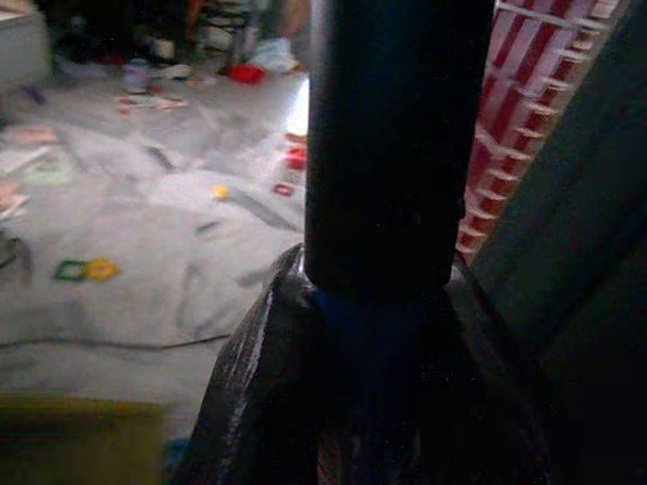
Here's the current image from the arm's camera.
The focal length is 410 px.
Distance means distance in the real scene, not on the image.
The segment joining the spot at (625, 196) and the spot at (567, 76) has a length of 106 mm.
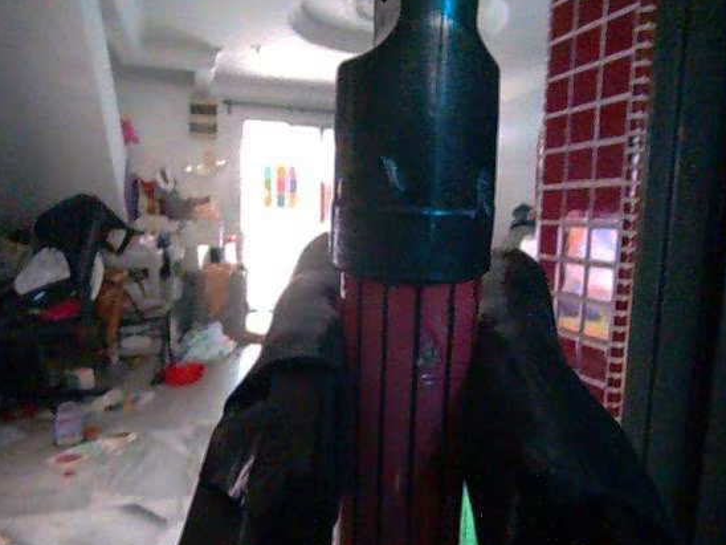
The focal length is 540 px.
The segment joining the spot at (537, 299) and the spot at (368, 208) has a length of 35 mm.
